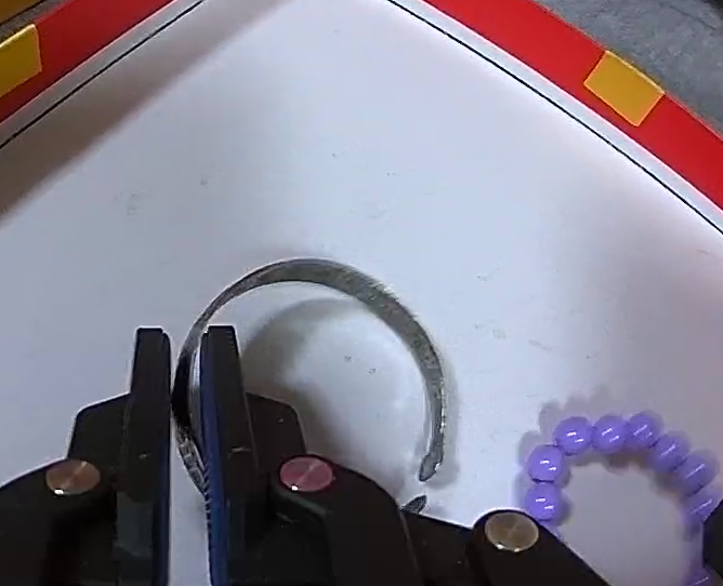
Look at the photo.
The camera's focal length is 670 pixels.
The depth of the spot at x=344, y=76 is twenty centimetres.
The nearer to the camera, of the spot at x=81, y=433 and the spot at x=320, y=101, is the spot at x=81, y=433.
The direct distance between the spot at x=337, y=350 and the spot at x=671, y=235 works out to thirteen centimetres.
